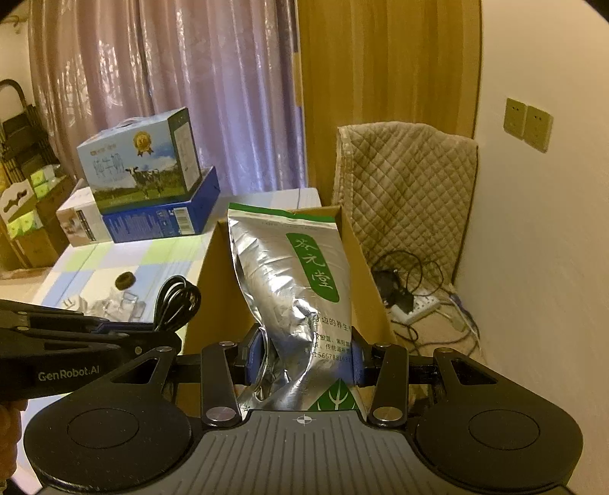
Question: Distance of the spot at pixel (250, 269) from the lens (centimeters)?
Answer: 13.7 cm.

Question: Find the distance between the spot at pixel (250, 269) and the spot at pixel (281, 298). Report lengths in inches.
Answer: 1.0 in.

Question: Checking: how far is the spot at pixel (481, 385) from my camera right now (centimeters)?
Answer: 6.0 cm.

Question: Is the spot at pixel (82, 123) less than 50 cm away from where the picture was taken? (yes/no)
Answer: No.

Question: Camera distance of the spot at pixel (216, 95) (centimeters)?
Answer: 131.3 cm.

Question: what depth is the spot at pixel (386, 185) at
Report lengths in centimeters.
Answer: 72.4 cm.

